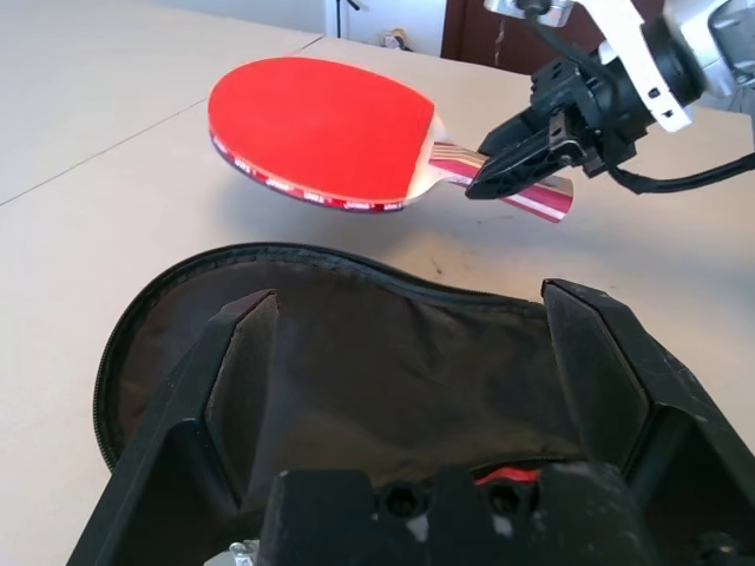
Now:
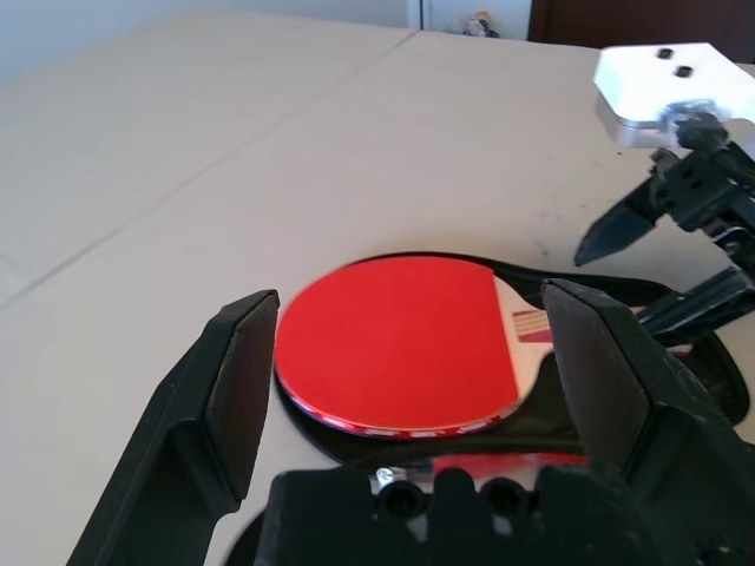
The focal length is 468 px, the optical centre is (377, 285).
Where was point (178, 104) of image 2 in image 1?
[51, 89]
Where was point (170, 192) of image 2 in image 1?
[29, 189]
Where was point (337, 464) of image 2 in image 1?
hidden
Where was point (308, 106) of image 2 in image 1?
[205, 104]
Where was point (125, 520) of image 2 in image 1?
on the gripper
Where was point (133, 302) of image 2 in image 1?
out of view
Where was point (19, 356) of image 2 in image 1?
out of view
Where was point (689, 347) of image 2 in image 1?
hidden
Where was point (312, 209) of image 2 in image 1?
[199, 214]
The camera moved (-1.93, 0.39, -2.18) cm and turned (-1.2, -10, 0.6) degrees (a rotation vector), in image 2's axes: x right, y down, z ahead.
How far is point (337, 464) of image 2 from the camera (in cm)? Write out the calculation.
Same point in image 1: hidden, so can't triangulate
Estimated depth ≈ 25.3 cm
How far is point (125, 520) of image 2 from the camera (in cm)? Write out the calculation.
Same point in image 1: it moves with the camera, so can't triangulate
Estimated depth ≈ 6.2 cm
